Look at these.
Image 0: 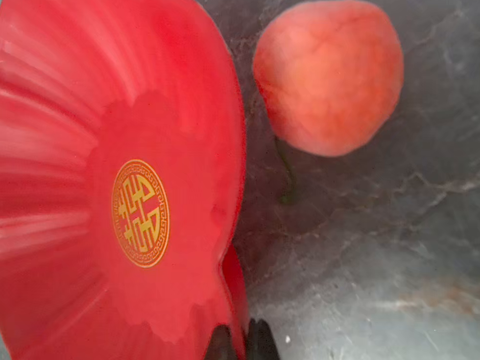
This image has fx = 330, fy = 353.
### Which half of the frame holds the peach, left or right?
right

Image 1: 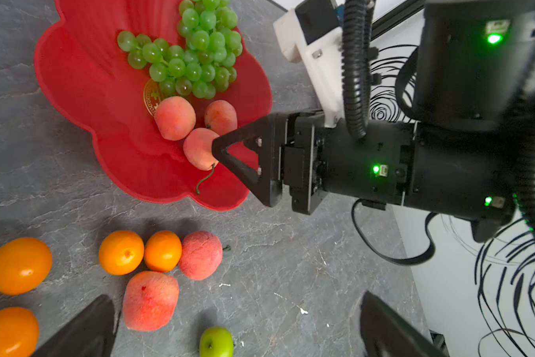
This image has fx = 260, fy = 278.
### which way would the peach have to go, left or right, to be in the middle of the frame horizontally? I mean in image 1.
right

